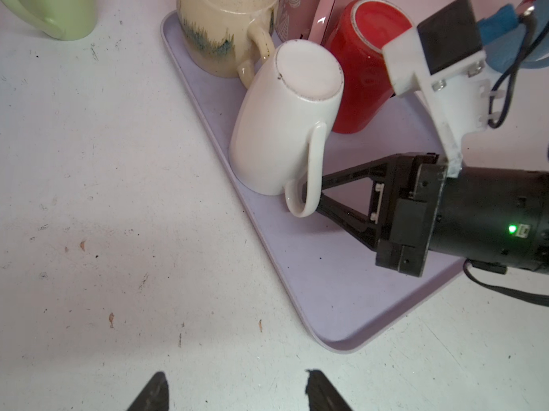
Input: With the picture turned half a revolution, where would the gripper lie relative to the green mug seen at (66, 18), right or left?
Output: left
Input: If the photo is cropped starting at the upper edge, would the cream mug seen at (290, 105) be removed before the green mug seen at (66, 18)?
Output: no
Input: If the cream mug seen at (290, 105) were slid straight toward the green mug seen at (66, 18), would it move left or right across the image?
Output: left
